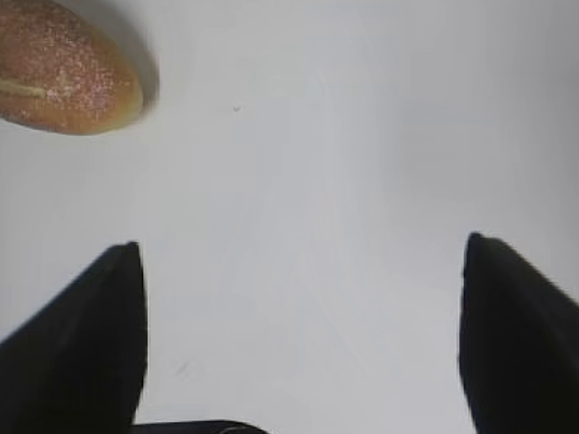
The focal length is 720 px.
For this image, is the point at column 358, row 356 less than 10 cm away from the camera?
No
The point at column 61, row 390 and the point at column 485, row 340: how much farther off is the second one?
~2.2 cm
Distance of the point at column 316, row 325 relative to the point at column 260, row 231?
~5.0 cm
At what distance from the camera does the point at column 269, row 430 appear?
~33.1 cm
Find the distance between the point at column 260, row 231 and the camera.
~33.8 cm
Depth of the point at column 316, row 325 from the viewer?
~32.6 cm
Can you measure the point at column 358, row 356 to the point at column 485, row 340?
~21.4 cm
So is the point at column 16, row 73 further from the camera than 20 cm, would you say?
Yes
